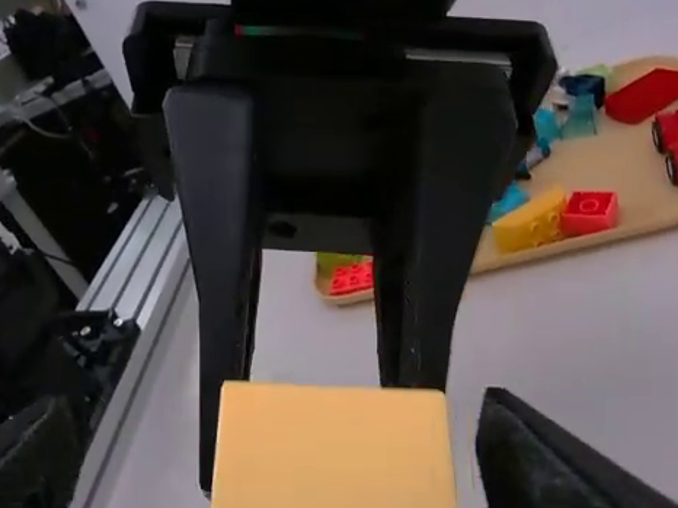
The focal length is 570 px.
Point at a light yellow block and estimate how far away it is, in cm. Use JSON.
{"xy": [320, 463], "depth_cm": 7.7}
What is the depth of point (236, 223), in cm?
11.1
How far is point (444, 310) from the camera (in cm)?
10.8
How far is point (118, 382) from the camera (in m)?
0.492
